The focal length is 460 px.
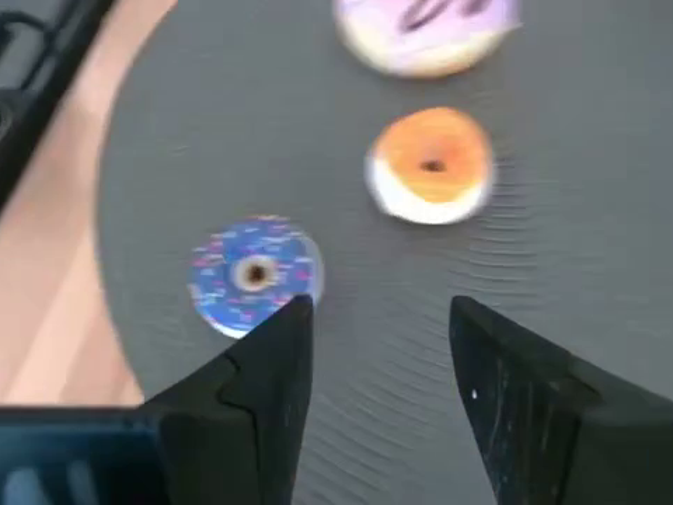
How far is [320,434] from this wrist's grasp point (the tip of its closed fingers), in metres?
0.08

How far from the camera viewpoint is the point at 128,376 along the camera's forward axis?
18.0 cm

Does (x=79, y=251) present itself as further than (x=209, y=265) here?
Yes

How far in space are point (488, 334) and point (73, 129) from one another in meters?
0.23

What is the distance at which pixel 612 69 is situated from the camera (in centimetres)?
21.9

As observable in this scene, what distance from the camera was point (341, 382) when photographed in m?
0.17

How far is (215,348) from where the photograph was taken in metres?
0.18

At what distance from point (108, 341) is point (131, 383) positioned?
0.02 metres

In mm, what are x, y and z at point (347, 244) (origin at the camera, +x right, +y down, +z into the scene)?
(4, -3, 194)

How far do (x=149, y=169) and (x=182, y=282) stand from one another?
6.2cm

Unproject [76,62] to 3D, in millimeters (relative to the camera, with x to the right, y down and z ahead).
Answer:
(-142, -104, 247)

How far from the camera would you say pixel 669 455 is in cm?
4.4

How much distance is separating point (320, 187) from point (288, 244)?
0.04 m

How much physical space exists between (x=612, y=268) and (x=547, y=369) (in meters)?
0.14

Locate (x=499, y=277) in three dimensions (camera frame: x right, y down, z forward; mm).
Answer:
(66, 10, 184)

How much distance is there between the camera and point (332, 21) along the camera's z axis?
0.795 ft

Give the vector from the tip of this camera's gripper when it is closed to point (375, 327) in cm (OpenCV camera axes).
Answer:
(0.5, 1.1, 7.1)

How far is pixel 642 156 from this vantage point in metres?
0.20

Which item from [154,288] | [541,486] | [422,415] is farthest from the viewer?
[154,288]

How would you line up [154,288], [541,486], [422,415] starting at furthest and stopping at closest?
[154,288] → [422,415] → [541,486]

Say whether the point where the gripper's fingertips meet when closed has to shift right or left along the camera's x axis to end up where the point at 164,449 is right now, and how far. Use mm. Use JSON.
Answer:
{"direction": "left", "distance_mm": 26}

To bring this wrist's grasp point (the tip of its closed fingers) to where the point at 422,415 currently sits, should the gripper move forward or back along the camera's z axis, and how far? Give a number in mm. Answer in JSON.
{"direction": "forward", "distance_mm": 58}

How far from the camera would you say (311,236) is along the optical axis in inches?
7.74

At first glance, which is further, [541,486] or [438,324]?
[438,324]

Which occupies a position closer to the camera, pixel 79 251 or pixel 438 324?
pixel 438 324

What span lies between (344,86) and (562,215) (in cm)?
11.8

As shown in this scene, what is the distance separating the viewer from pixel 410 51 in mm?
197
